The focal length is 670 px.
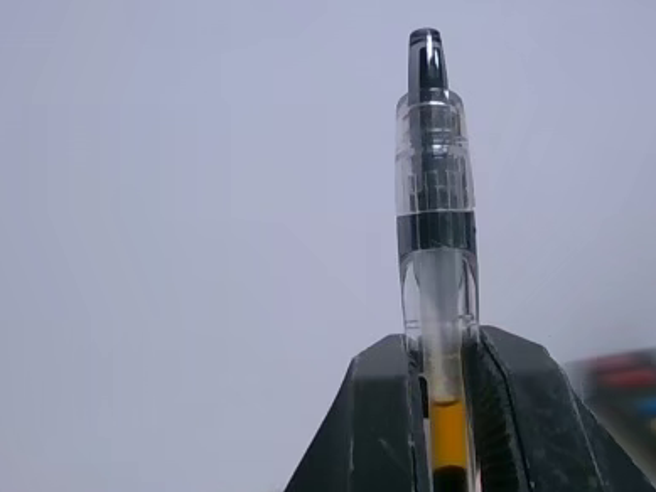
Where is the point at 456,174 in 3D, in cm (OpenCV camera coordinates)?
(2.0, -1.1, 10.2)

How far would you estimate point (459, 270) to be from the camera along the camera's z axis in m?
0.10

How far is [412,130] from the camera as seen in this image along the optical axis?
106mm

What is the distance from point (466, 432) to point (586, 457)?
2.7 centimetres

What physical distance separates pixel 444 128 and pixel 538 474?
5.9 cm

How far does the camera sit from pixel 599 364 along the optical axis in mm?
592

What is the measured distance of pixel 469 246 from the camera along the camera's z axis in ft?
0.33

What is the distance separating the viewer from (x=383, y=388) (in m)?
0.08

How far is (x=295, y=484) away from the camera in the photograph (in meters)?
0.07

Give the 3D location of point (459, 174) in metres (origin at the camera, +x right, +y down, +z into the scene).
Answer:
(0.020, -0.011, 0.103)

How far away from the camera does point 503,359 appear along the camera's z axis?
0.08m

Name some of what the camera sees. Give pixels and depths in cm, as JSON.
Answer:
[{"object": "pen", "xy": [435, 226], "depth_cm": 9.9}]

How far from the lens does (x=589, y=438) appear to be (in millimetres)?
65
